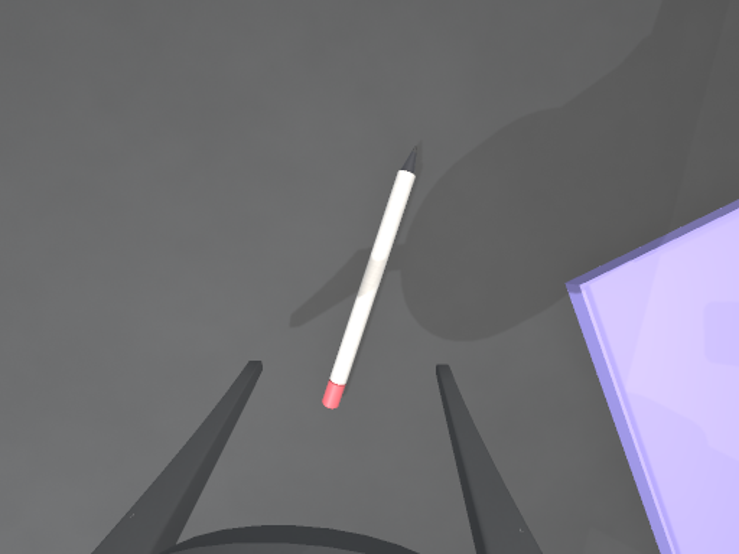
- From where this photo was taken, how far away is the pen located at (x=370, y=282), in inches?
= 6.0
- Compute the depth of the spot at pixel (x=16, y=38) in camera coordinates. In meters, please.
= 0.134
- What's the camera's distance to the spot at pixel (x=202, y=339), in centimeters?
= 15.6
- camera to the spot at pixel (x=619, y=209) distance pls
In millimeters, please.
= 174
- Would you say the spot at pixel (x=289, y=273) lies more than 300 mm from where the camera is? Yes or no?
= No.
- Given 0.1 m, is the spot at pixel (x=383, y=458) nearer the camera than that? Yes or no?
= No.
